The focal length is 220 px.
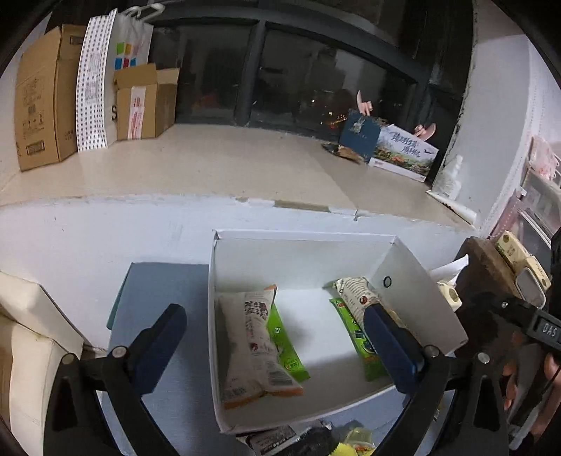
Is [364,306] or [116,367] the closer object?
[116,367]

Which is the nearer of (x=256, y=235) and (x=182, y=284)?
(x=256, y=235)

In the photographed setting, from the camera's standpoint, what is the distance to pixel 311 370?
0.774 feet

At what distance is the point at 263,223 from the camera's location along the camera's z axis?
12.35 inches

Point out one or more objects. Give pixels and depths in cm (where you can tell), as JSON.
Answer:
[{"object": "white open box", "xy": [302, 236], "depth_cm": 27.3}, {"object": "patterned packet", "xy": [354, 291], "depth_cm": 29.1}, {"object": "green packet", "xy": [288, 347], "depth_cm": 24.5}, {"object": "paper bag", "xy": [130, 39]}, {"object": "window ledge", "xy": [210, 165]}]

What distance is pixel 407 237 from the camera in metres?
0.394

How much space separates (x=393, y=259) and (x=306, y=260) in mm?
153

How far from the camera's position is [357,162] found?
588 millimetres

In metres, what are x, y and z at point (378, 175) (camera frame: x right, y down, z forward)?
(0.287, -0.190, 0.539)

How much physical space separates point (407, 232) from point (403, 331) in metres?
0.377

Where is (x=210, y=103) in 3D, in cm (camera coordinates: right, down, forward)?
(-23.4, -49.4, 62.2)

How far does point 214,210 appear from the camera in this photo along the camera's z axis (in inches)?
11.30

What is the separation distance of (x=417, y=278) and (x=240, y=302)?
25.2cm

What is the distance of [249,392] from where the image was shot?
0.518 feet

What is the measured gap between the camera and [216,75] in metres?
0.556

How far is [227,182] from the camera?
0.315m

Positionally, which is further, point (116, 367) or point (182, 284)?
point (182, 284)

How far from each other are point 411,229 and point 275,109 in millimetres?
617
